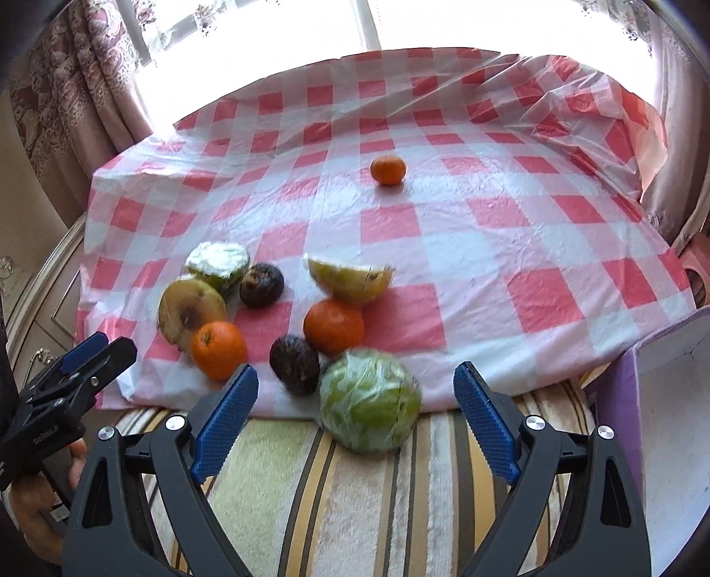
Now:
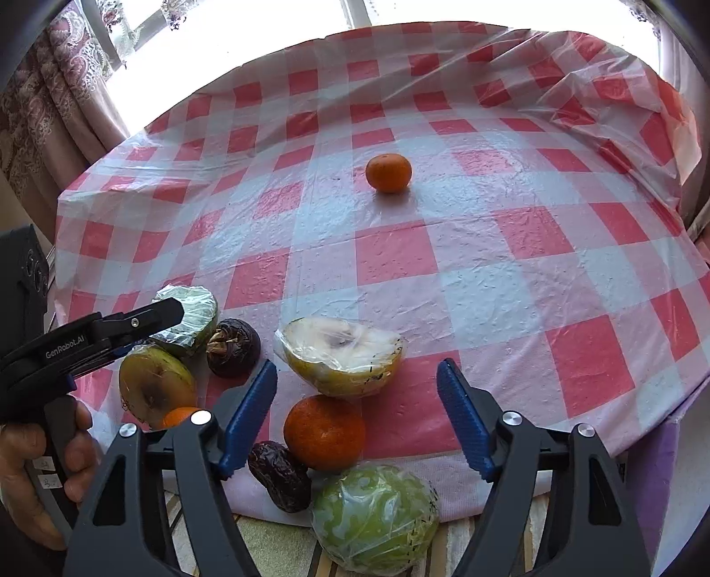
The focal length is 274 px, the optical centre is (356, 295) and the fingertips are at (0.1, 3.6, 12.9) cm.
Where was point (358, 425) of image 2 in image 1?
[359, 319]
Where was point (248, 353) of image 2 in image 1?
[274, 286]
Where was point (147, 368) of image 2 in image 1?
[190, 291]
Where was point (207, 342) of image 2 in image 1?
[241, 278]
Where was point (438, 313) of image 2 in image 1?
[420, 260]
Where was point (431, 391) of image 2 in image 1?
[413, 309]
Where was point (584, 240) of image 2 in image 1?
[542, 219]
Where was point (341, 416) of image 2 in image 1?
[347, 309]
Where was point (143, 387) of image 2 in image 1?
[182, 308]
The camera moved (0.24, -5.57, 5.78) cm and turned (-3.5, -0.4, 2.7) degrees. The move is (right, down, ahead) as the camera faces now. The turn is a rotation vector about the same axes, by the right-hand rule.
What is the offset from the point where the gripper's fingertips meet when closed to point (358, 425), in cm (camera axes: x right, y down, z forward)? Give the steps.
In image 1: (359, 319)
Lens distortion: too large to triangulate
Estimated depth: about 11.4 cm
Right of the camera: about 0.1 cm
Down from the camera: about 5.9 cm
Offset = (right, down, depth) - fingertips = (0.1, 5.9, 11.4) - (0.1, 3.6, 12.9) = (0.0, 2.3, -1.5) cm
Between the fingers? maybe
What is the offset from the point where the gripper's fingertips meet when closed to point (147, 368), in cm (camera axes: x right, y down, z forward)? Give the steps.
In image 1: (190, 291)
Lens distortion: too large to triangulate
Estimated depth: about 13.4 cm
Right of the camera: about -13.5 cm
Down from the camera: about 4.7 cm
Offset = (right, down, depth) - fingertips = (-13.5, 4.7, 13.4) - (0.1, 3.6, 12.9) = (-13.6, 1.1, 0.5) cm
Between the fingers? no
